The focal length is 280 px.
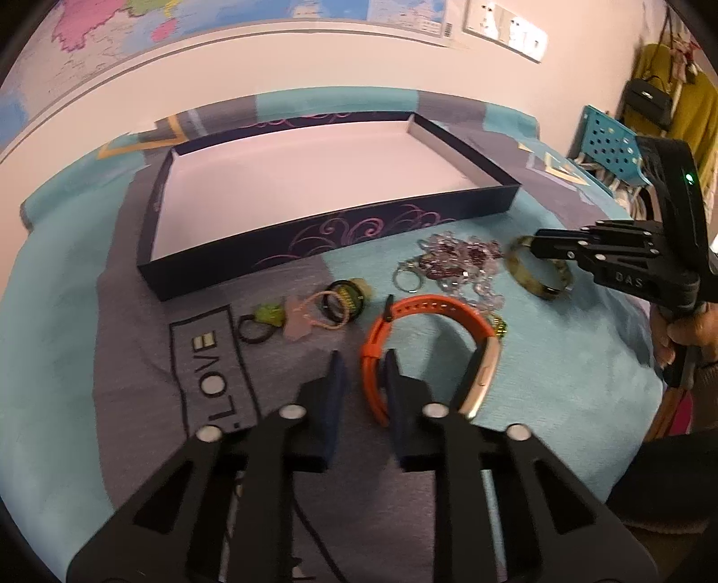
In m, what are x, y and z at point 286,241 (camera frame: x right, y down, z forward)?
(-0.042, -0.027, 0.150)

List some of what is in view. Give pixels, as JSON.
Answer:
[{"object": "orange watch band", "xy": [426, 305]}]

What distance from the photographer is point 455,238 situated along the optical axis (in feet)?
0.64

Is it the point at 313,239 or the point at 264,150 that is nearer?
the point at 313,239

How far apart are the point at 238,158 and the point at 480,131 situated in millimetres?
369

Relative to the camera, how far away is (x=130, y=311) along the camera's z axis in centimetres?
12.9

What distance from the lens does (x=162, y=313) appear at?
13.2 centimetres

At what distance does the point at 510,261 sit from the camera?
0.606ft

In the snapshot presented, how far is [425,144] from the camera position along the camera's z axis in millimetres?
302

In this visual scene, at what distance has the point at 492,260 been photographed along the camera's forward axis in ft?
0.59

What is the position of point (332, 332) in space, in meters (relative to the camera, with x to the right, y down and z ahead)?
(-0.015, 0.022, 0.140)

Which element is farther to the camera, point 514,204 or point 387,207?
point 514,204

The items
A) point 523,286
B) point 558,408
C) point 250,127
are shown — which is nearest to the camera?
point 558,408

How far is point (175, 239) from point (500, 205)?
10.58 inches

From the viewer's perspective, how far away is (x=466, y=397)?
0.328 feet

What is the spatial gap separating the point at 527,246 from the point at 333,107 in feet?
1.03

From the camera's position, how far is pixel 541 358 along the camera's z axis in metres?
0.14

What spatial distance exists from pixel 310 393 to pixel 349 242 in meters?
0.11
